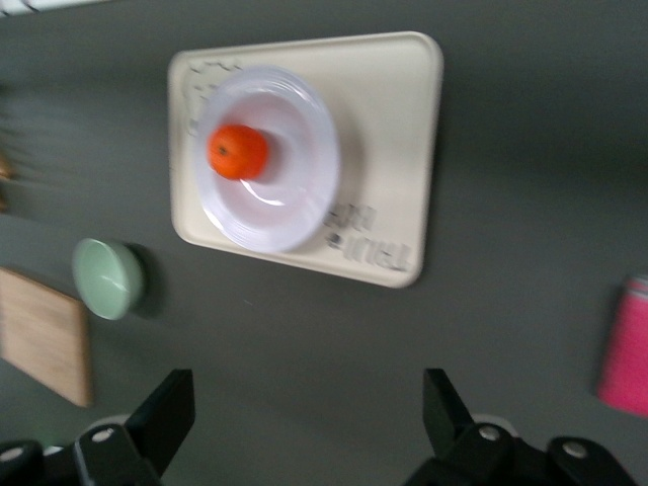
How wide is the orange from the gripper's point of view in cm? Maybe 7.1 centimetres.
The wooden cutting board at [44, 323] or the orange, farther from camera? I think the wooden cutting board.
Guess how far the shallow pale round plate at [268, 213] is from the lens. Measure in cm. That's 50.7 centimetres.
